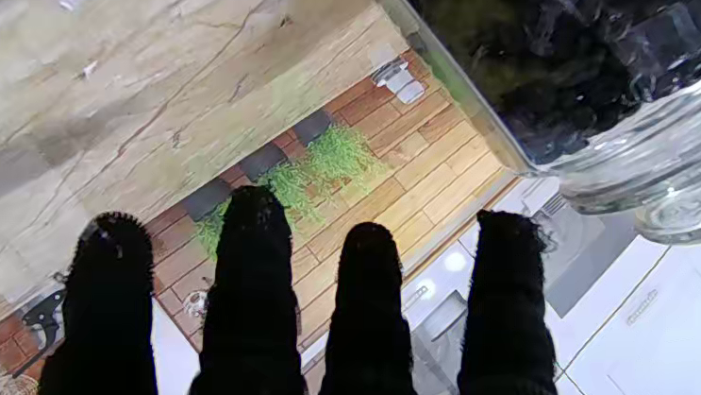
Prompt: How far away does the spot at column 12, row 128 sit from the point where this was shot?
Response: 0.153 meters

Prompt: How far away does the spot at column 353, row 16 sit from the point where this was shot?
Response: 0.306 meters

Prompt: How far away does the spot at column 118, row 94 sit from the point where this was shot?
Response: 0.183 meters

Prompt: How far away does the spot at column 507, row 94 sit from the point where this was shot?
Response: 0.180 meters

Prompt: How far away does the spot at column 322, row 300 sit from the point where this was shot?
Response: 0.597 meters

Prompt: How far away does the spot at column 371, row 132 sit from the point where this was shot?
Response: 0.670 meters

